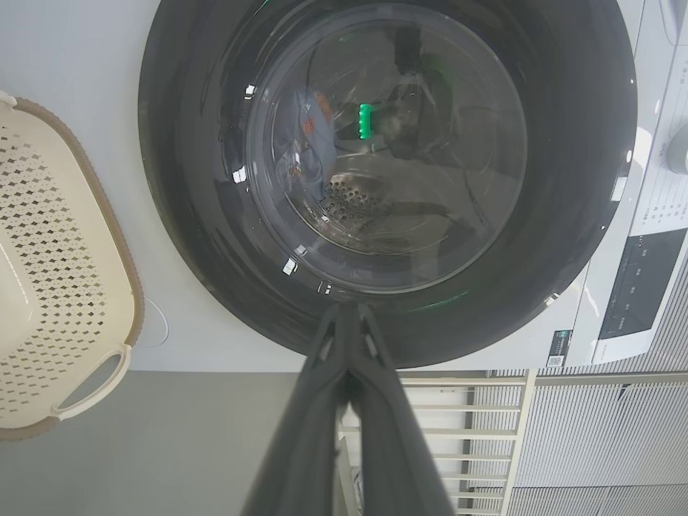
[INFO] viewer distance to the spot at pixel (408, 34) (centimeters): 37.0
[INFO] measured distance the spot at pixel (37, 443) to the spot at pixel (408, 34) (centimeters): 69.6
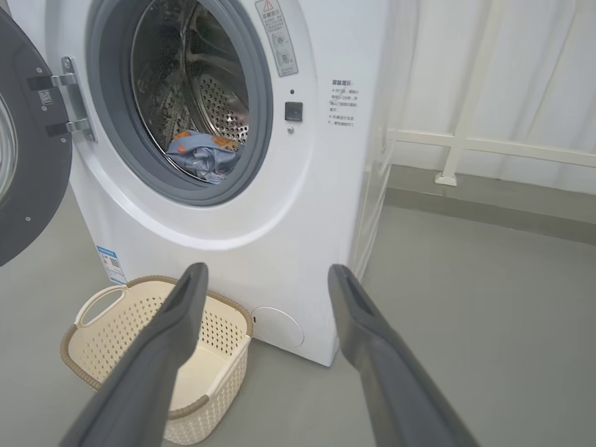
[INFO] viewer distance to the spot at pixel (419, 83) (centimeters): 125.0
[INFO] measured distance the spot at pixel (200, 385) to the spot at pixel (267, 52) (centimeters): 57.2
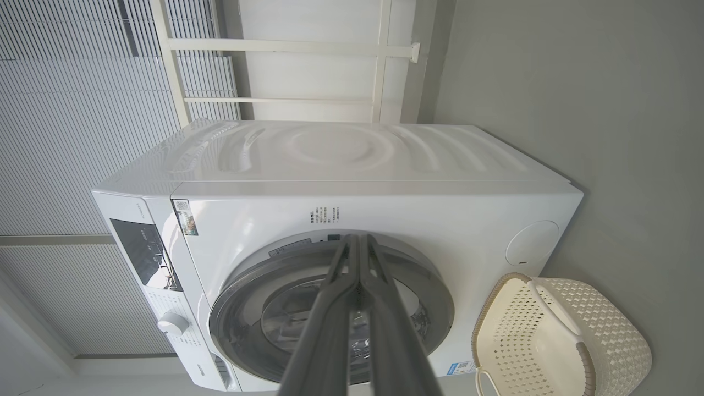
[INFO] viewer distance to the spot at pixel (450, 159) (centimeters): 58.7
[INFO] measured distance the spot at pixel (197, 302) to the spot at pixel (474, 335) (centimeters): 62.6
